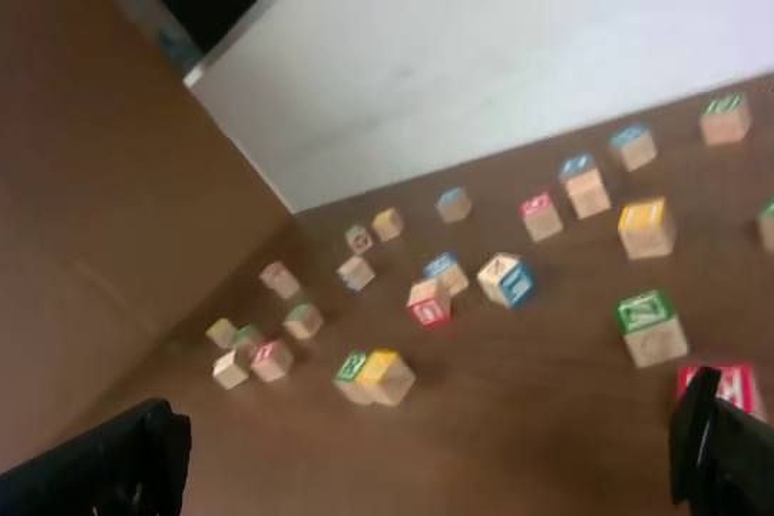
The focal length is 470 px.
In order to align with the red-edged cube at column 429, row 295, should the arm translate left or right? Tell me briefly. Confirmed: right.
Which direction, left or right, aligns the end effector with the yellow-faced wooden cube at column 645, row 222? Tell me briefly. Right, I think.
Along the approach direction, how far is the yellow-faced wooden cube at column 645, row 222 past the fingertips? [metres] Tell me briefly. Around 0.258 metres forward.
How far ahead of your fingertips is the red-edged cube at column 429, row 295, counting only the way the gripper faces? [metres] Tell me briefly. Something like 0.309 metres.
